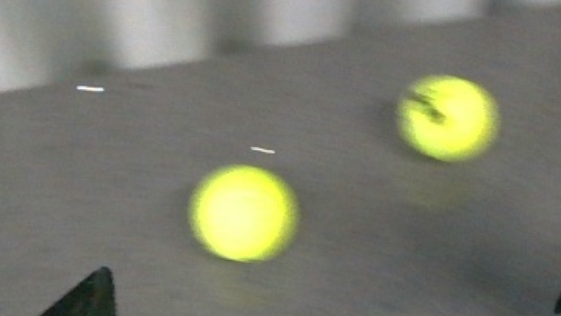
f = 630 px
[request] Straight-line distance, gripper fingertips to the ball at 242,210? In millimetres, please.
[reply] roughly 321 mm
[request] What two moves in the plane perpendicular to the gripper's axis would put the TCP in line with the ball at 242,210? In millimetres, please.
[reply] 30 mm left; 167 mm down
